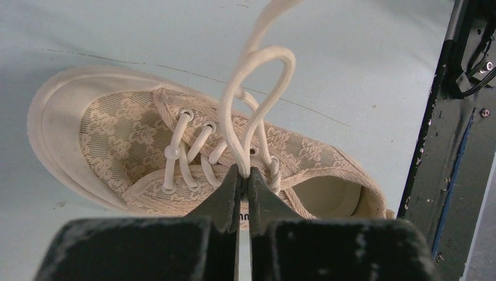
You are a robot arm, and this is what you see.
- How far the fingers are from the shoe @ (135, 140)? Tell me briefly.
- The shoe @ (135, 140) is 7.5cm away.
